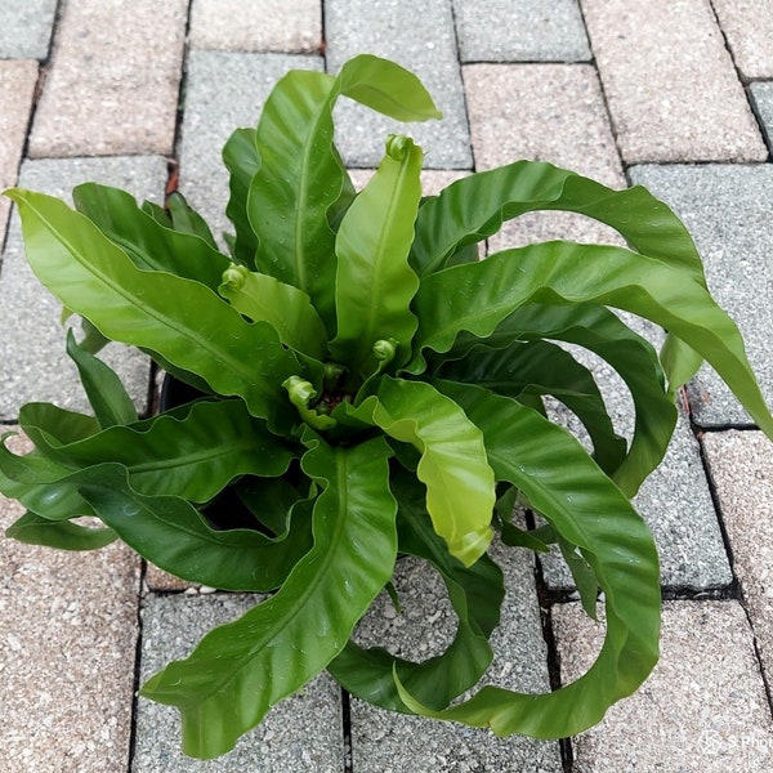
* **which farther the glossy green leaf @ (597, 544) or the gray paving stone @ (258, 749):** the gray paving stone
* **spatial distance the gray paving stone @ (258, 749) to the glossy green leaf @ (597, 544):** 9.1in
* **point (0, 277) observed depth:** 35.8in
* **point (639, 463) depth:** 27.7in
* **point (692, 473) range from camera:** 34.0in
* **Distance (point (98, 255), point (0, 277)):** 12.1in
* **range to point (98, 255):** 24.6in
